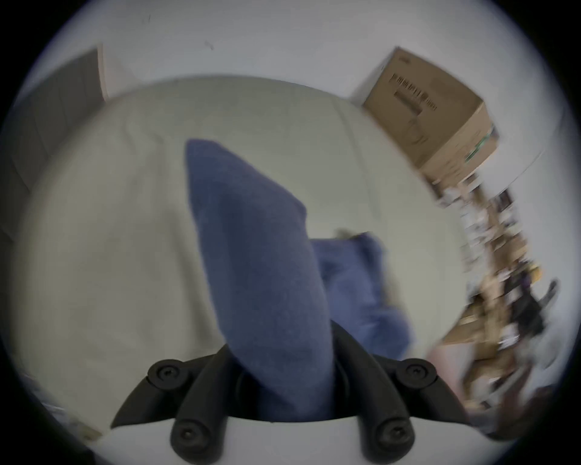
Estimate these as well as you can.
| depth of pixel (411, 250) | 37 centimetres |
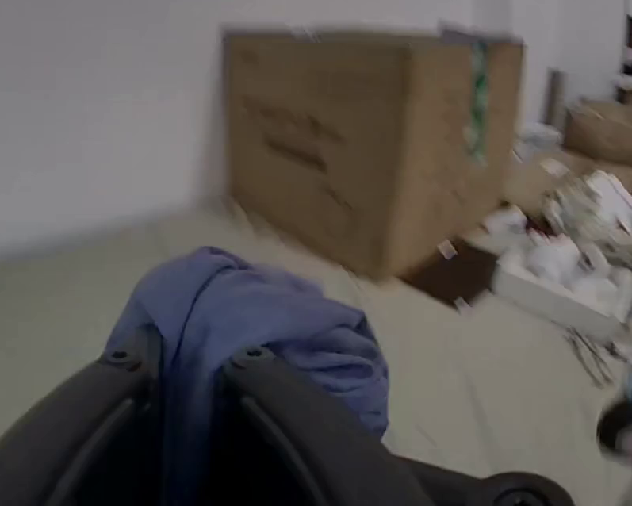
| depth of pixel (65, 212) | 100 centimetres |
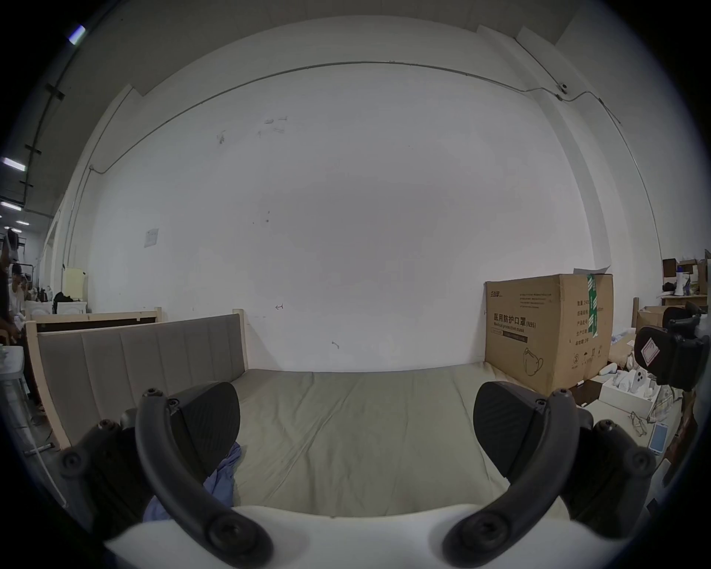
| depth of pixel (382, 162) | 123 centimetres |
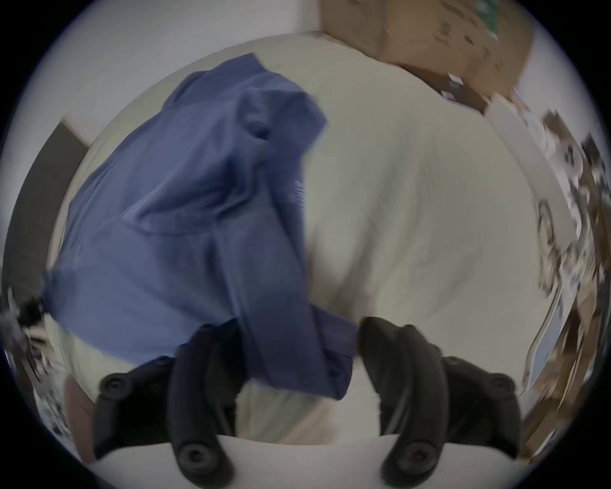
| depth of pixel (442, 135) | 14 centimetres |
